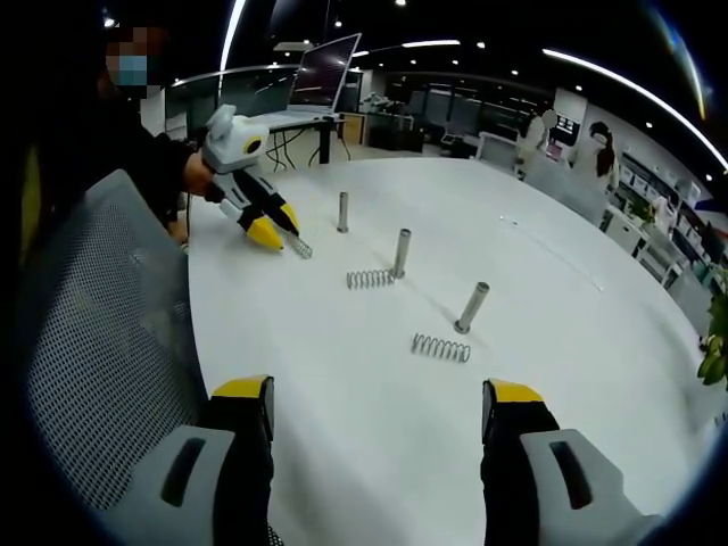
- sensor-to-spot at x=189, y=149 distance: 23.9 centimeters
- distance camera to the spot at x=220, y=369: 16.6 centimeters
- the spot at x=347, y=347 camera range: 20.3 centimeters
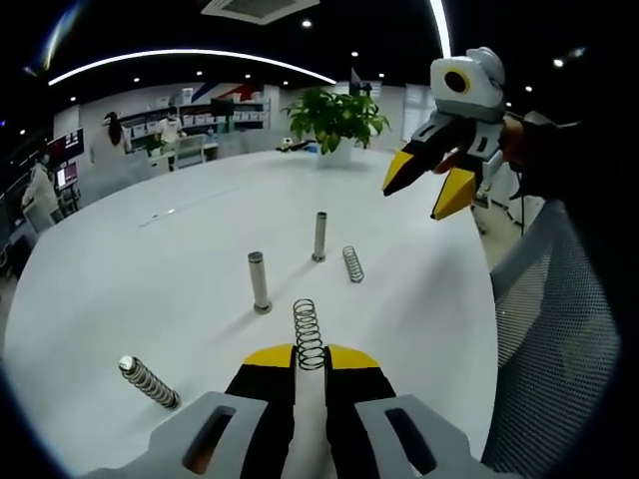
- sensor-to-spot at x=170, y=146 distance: 242.1 centimeters
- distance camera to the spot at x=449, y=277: 23.2 centimeters
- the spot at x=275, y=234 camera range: 30.5 centimeters
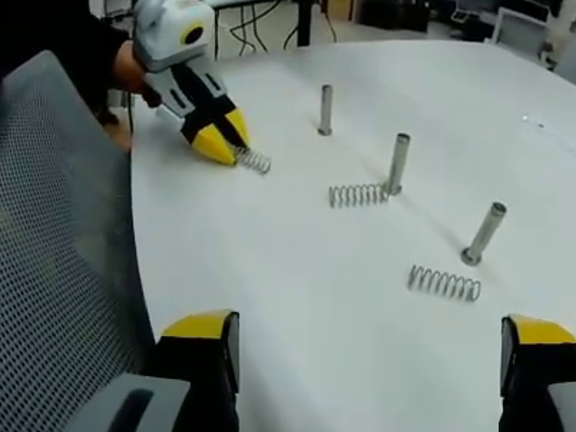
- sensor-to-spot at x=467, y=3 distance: 350.8 centimeters
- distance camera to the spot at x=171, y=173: 30.7 centimeters
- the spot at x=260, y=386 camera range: 16.1 centimeters
